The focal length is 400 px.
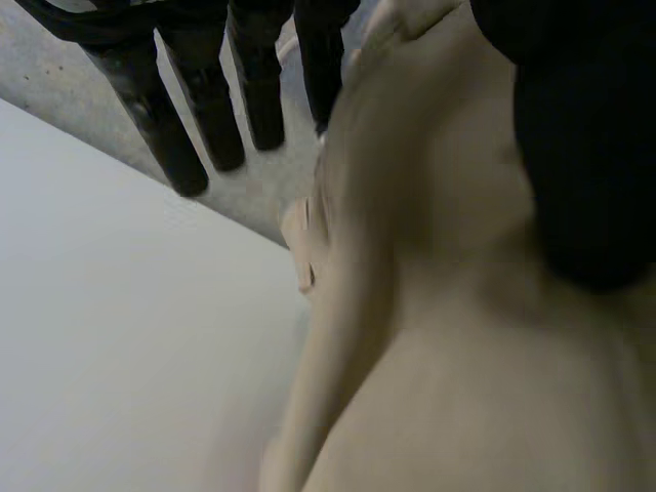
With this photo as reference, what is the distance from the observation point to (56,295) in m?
0.40

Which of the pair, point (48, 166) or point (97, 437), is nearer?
point (97, 437)

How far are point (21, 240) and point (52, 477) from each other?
23.3 cm

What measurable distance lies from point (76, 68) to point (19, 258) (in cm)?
23.8

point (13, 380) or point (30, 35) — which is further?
point (30, 35)

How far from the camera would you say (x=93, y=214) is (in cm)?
45.4

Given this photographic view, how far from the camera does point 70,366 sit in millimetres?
373

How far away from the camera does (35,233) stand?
0.42 meters

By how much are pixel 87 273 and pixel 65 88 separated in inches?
9.37

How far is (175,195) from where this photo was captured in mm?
504

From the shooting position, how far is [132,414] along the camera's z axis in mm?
371

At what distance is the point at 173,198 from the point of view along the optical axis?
1.646ft

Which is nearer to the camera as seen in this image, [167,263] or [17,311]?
[17,311]

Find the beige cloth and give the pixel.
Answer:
(441, 309)

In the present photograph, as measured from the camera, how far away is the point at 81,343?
1.267 feet

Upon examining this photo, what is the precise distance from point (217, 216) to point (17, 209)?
0.21 metres

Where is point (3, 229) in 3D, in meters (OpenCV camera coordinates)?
(-0.333, -0.021, 0.408)

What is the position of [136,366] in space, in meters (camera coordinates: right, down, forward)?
(-0.189, 0.115, 0.394)
